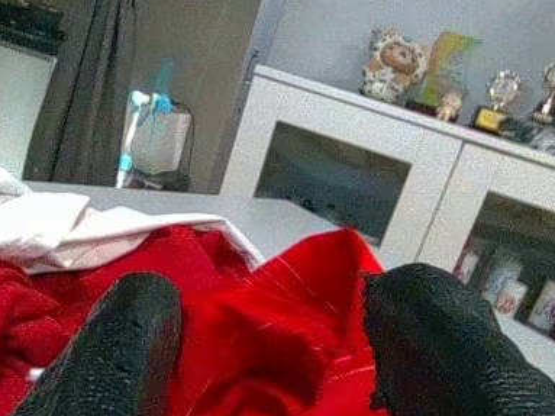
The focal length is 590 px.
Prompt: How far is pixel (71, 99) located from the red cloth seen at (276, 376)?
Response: About 51.1 in apart.

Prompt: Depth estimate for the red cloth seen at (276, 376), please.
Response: Around 9.2 in.

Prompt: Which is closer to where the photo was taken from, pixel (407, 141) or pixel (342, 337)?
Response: Pixel (342, 337) is closer.

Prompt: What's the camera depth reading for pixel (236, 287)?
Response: Close to 9.2 in.

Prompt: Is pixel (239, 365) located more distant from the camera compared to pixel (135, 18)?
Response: No.

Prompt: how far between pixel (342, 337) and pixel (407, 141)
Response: Close to 33.0 in.

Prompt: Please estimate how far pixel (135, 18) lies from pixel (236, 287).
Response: Close to 49.8 in.

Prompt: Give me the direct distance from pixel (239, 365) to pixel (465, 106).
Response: roughly 45.6 in

